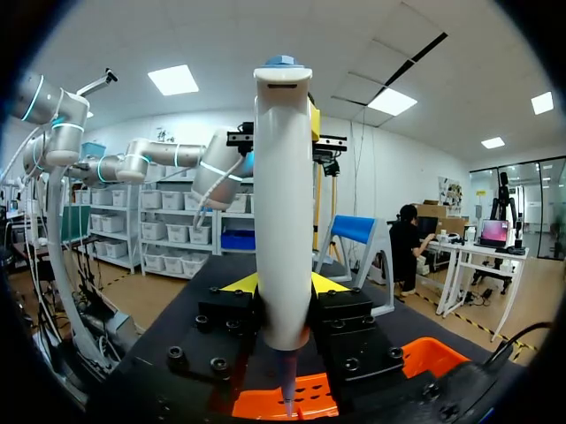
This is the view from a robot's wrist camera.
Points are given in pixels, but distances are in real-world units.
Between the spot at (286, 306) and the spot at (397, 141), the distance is 3.96 m.
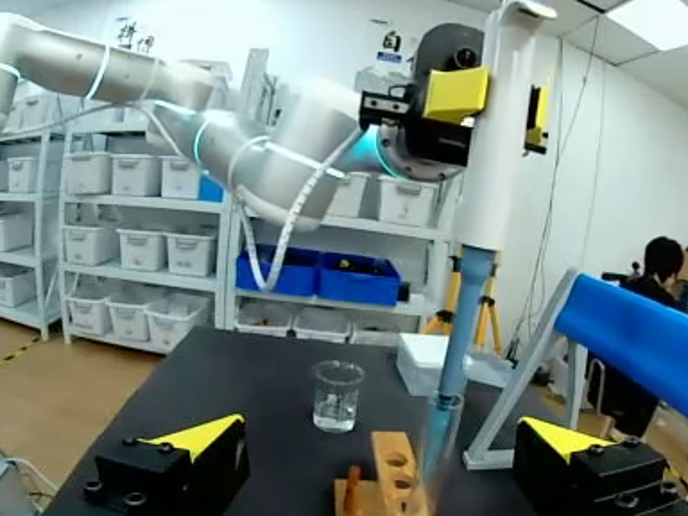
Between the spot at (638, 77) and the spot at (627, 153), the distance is 0.76 m.
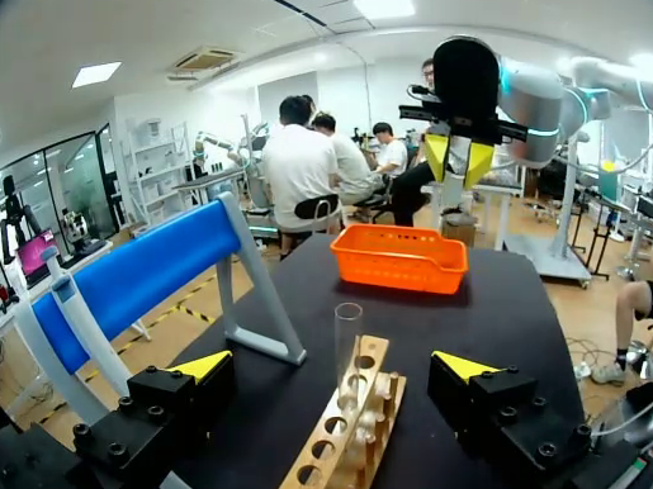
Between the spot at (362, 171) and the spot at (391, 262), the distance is 1.84 m.
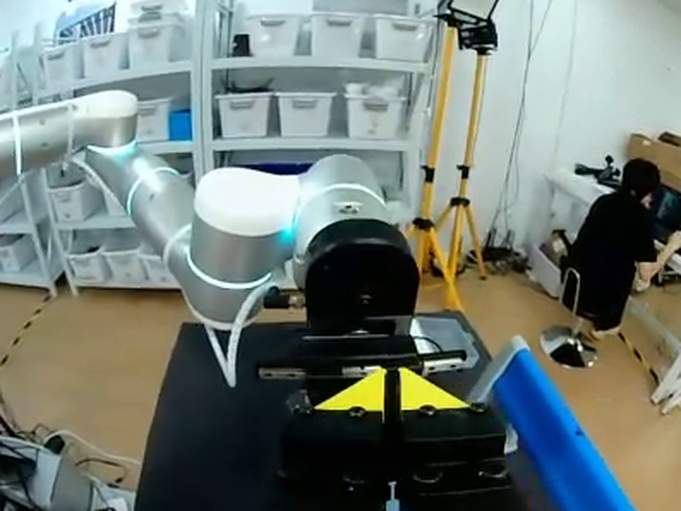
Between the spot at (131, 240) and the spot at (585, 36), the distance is 3.56 m.
